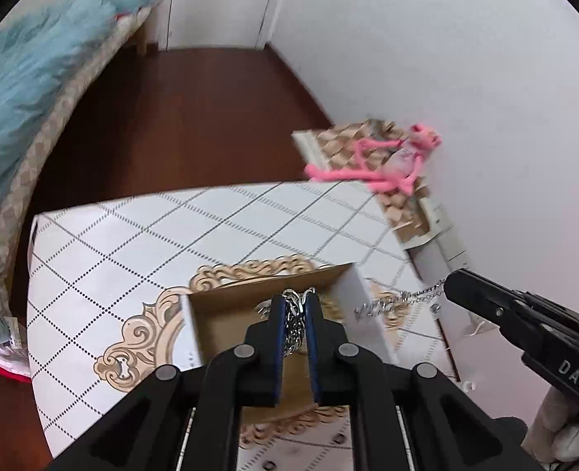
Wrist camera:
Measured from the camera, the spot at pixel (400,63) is 28.8in away.
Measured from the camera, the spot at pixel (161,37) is 55.4in away.
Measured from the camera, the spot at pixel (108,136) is 35.7in away.
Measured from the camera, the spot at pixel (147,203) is 12.3in away.
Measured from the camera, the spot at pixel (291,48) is 57.9in away.
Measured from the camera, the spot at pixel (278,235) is 13.5in away.
